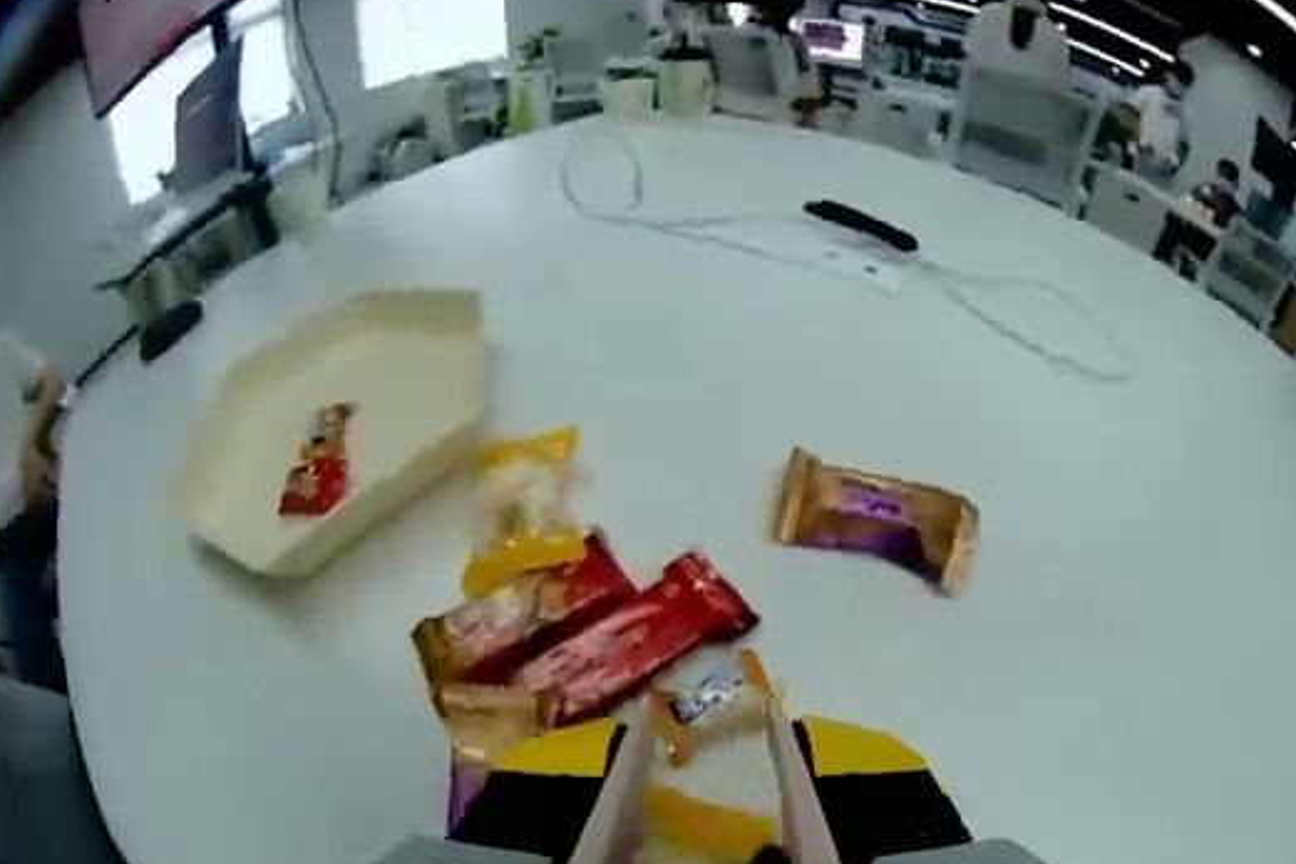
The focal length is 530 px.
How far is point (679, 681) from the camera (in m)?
0.164
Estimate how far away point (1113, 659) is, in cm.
16.7
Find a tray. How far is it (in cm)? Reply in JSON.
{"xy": [405, 346], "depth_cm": 27.9}
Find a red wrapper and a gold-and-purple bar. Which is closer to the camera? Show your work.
Red wrapper: pixel (631, 636), depth ≈ 16.2 cm
Gold-and-purple bar: pixel (877, 522), depth ≈ 19.5 cm
Comparison: 16.2 < 19.5
Closer to the camera: red wrapper
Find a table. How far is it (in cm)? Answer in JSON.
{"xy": [1150, 532], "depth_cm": 21.3}
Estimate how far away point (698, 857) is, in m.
0.115
